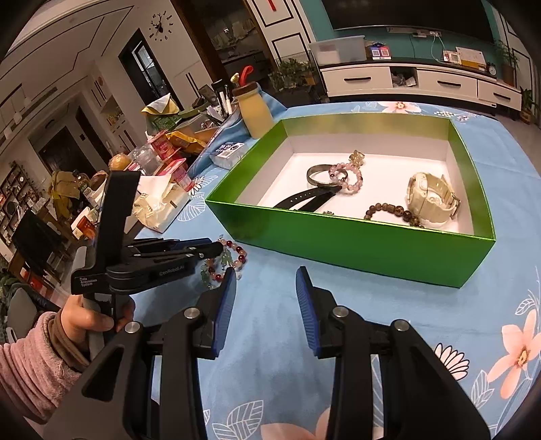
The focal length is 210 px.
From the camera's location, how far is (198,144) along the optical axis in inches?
19.74

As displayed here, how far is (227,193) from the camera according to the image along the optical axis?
25.1 cm

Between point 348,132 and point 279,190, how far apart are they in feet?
0.46

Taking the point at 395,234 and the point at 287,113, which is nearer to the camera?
the point at 395,234

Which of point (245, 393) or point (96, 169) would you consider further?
point (96, 169)

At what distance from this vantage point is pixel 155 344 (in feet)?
0.20

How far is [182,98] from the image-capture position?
2.55 metres

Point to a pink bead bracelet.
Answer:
[352,178]

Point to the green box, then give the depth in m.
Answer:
(355,250), 0.159 m

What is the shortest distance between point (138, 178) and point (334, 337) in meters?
0.18

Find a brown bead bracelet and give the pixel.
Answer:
(389, 210)

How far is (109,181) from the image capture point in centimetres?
12.9

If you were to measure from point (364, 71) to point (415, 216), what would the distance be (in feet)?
5.62

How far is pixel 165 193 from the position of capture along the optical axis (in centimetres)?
35.3

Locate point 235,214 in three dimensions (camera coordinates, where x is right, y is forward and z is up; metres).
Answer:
(-0.032, 0.207, 0.006)

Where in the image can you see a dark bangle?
(320,176)

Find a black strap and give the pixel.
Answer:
(316, 201)

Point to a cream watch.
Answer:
[429,196]

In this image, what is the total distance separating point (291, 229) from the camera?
7.06 inches

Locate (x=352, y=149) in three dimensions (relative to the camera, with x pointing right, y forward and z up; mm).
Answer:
(135, 298, 112)

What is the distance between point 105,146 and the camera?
3.42 metres

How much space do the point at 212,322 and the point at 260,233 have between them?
14.3cm

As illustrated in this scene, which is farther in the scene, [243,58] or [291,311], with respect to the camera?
[243,58]
